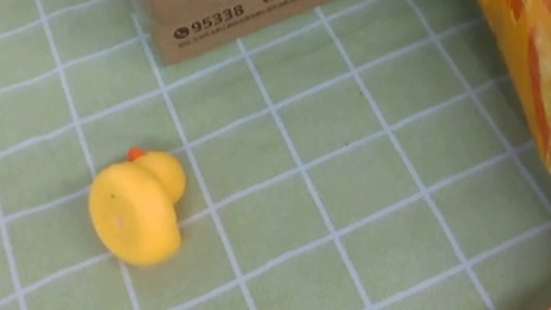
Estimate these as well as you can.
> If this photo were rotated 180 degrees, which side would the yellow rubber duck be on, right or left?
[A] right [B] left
A
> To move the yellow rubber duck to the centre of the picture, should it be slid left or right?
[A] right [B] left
A
